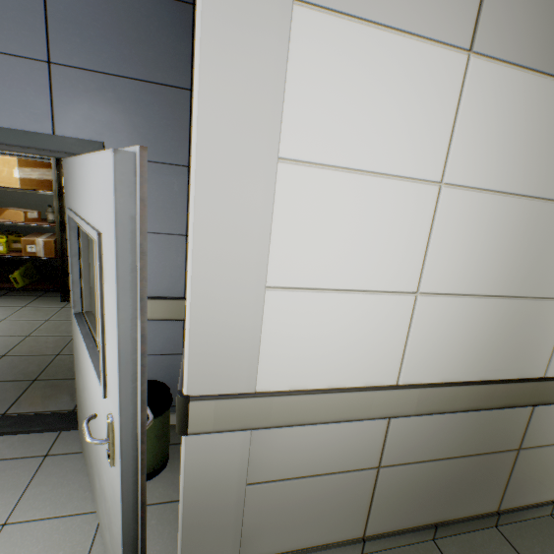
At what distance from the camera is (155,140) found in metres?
2.19

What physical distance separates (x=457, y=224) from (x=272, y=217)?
867 millimetres

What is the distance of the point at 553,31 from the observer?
1260 millimetres

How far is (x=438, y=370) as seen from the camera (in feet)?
5.26

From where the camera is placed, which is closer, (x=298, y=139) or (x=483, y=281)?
(x=298, y=139)

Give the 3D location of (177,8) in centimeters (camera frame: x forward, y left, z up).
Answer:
(202, 62, 169)

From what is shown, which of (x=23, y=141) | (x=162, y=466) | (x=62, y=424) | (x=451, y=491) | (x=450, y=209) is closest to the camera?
(x=450, y=209)

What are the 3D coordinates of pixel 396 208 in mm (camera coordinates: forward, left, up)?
(1320, -510, 293)

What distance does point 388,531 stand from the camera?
6.07ft

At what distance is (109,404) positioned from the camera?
129 centimetres

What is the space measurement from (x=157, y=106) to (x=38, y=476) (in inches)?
102

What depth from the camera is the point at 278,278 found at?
51.0 inches

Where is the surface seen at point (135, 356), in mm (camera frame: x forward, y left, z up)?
(1120, 490, -278)

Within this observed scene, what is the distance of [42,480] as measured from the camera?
84.5 inches

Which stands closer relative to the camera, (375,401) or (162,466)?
(375,401)

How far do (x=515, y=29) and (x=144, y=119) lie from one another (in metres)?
2.05

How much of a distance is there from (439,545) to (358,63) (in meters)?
2.66

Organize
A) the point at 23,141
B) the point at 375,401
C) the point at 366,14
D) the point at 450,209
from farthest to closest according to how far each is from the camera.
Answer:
the point at 23,141, the point at 375,401, the point at 450,209, the point at 366,14

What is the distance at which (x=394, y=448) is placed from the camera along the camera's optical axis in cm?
168

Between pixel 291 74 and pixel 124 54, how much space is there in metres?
1.52

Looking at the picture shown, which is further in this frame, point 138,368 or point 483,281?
point 483,281

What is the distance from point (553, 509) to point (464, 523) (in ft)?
2.59

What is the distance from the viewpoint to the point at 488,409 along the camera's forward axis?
5.53ft
